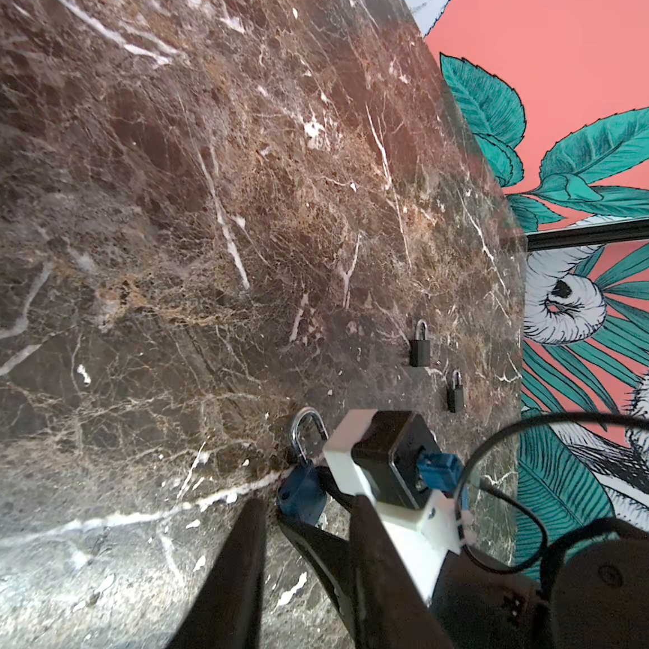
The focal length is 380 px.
Input: If an outpainting tool extended the scene outward past the small blue padlock located at (300, 497), away from the small black padlock located at (420, 343), which border would grow, right or left?
1. right
2. left
Output: 2. left
Input: If the camera moved only as far as the small black padlock located at (420, 343) is away, would it still fall short of the small blue padlock located at (300, 497)?
1. no
2. yes
Output: 1. no
Input: At a constant speed, which of the small blue padlock located at (300, 497) or the small black padlock located at (420, 343) would the camera reach sooner if heading straight for it?
1. the small black padlock
2. the small blue padlock
Output: 2. the small blue padlock
Input: With respect to the small black padlock located at (420, 343), does a rightward slide of the gripper in the camera image move it away from it or toward it?
1. away from it
2. toward it
Output: 2. toward it
